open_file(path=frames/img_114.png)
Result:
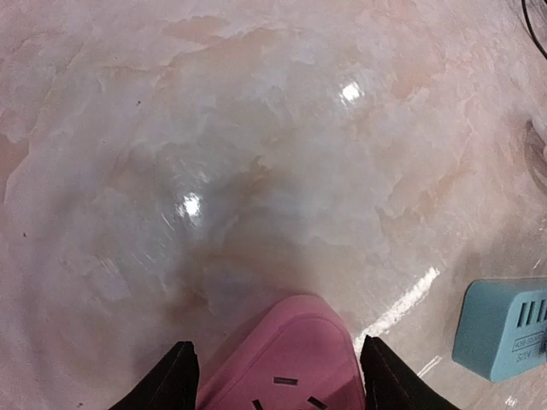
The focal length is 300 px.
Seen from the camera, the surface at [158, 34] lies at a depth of 11.1 cm.
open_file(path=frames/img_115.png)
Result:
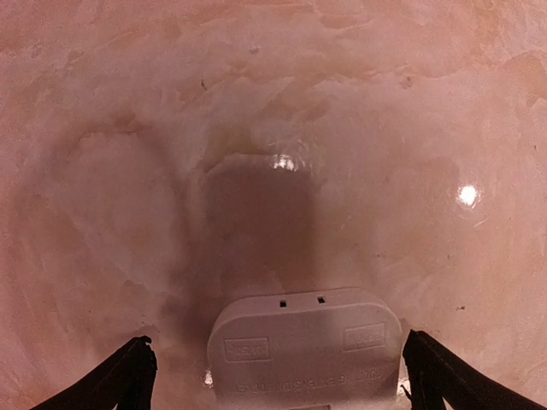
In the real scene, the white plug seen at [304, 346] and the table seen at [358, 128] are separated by 7.5 cm, point to point.
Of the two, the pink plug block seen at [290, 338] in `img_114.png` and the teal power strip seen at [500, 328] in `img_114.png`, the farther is the teal power strip.
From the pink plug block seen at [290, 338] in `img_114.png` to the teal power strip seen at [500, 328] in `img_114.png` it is 10.5 cm.
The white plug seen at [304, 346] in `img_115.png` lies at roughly 8.7 cm from the camera.
